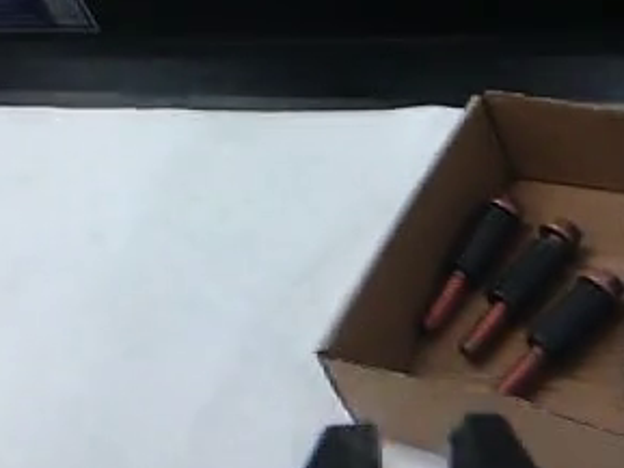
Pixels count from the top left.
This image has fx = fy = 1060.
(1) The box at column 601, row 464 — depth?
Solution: About 355 mm from the camera.
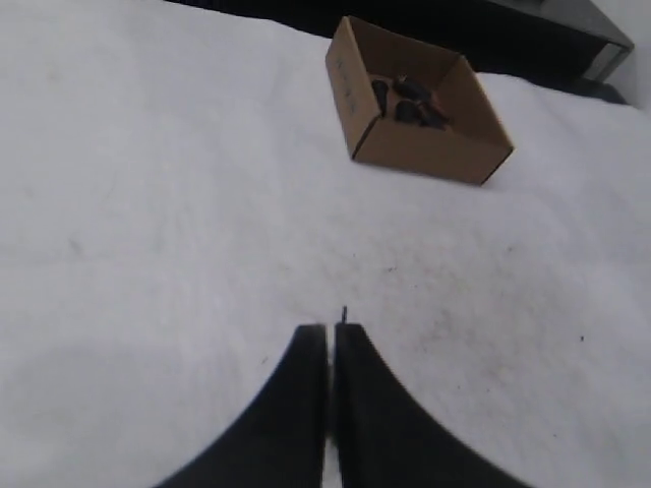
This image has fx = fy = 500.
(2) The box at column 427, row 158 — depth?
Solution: About 445 mm from the camera.
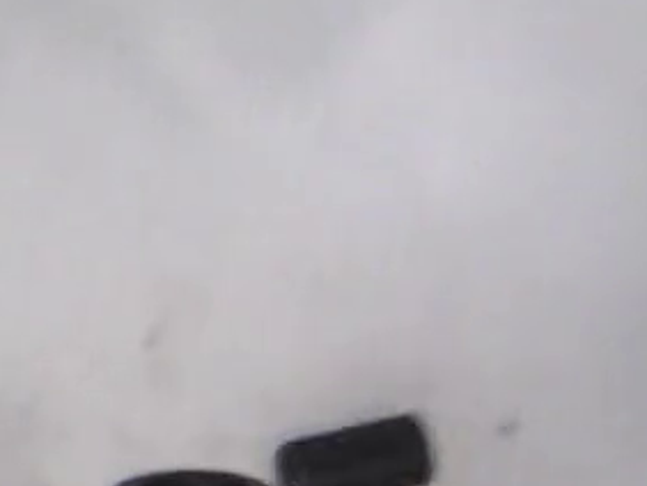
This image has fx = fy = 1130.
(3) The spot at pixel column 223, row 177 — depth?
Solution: About 358 mm from the camera.
